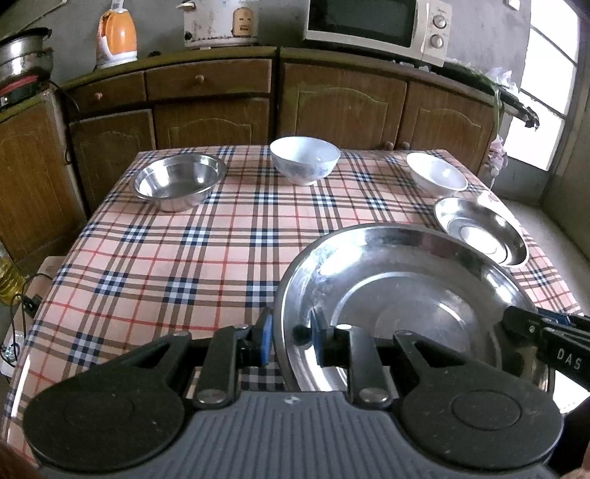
how wide would u say the patterned bowl at pixel [310, 153] is
Give it in centimetres.
11.1
If I drew a straight line from the patterned bowl at pixel [310, 153] to the steel bowl at pixel [179, 182], how long would it be? Give it in centimetres.
25.9
i need the depth for the patterned bowl at pixel [310, 153]
Give it in centimetres.
52.6
For this image, determine the depth of the steel bowl at pixel [179, 182]. Give it in centimetres.
45.9
